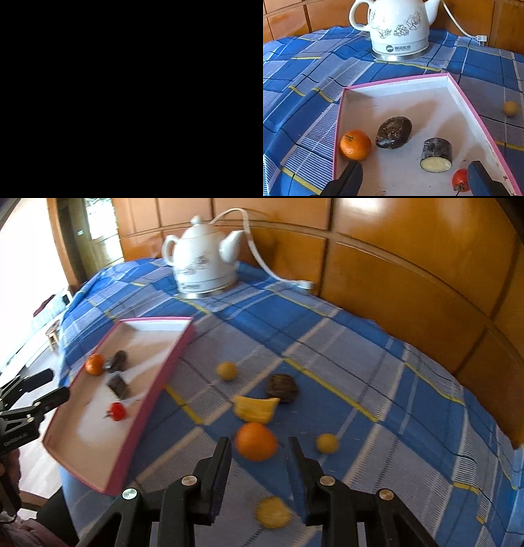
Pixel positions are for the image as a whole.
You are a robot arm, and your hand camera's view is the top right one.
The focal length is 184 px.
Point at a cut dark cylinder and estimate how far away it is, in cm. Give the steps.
Position in the image: (436, 155)
Edge pixels: (421, 154), (451, 155)
Size in the image = √((451 - 421)² + (155 - 154)²) = 30 px
True size ≈ 3.4 cm
Distance = focal length × true size / size in the image = 184 × 3.4 / 30 = 20.9 cm
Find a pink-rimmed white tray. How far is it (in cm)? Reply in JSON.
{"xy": [485, 134], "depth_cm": 22.2}
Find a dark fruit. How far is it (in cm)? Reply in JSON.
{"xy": [394, 132], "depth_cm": 22.2}
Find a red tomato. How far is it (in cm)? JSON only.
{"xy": [460, 179], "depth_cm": 18.2}
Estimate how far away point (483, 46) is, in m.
0.50
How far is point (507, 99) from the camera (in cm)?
32.0
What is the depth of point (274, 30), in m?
0.75
